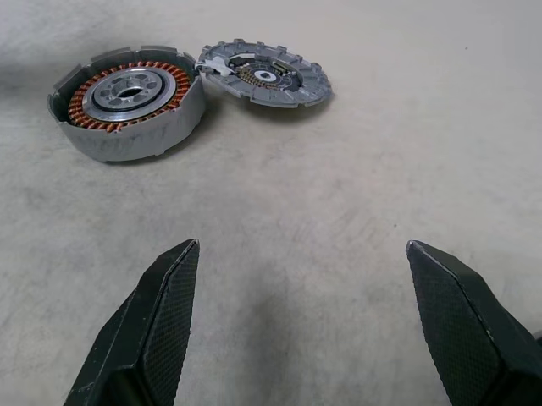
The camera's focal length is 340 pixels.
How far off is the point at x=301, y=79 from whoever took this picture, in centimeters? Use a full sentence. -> From the viewpoint of this photo, the point at x=301, y=79 is 22.9 cm away.
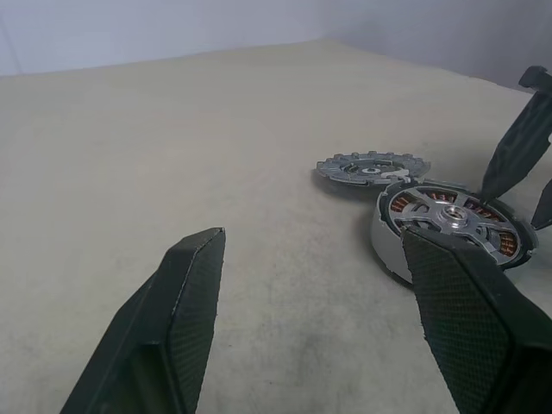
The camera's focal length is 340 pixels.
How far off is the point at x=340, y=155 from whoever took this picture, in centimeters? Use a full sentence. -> From the viewpoint of this photo, the point at x=340, y=155 is 29.5 cm away.
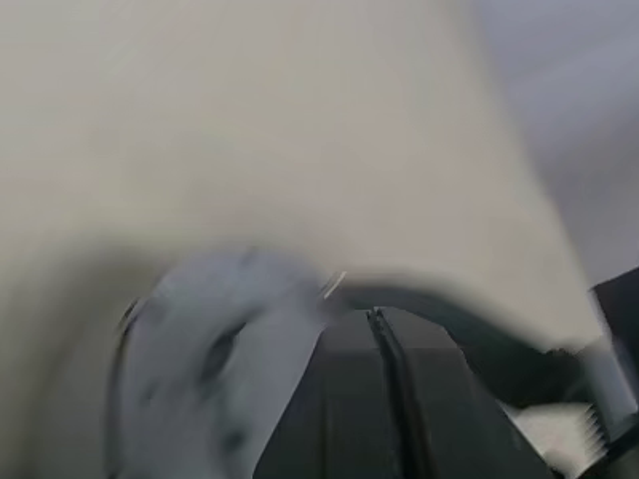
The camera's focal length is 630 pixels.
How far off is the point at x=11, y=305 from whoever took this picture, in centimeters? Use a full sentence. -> From the viewpoint of this photo, the point at x=11, y=305 is 13.1 cm away.
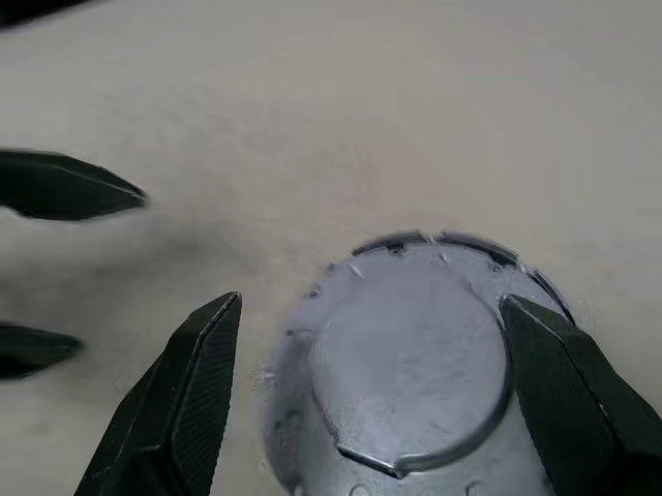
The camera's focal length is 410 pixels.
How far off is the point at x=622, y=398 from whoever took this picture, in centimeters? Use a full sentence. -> From the viewpoint of this photo, the point at x=622, y=398 is 6.7 cm away.
